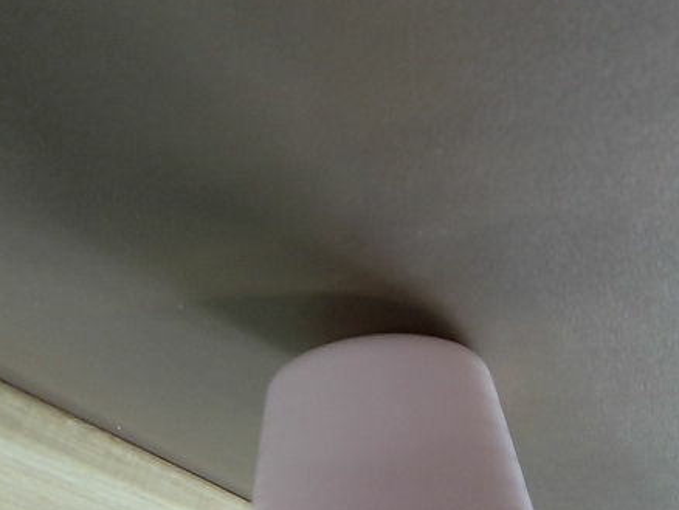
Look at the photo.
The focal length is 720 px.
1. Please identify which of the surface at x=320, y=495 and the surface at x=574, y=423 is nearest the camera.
The surface at x=320, y=495
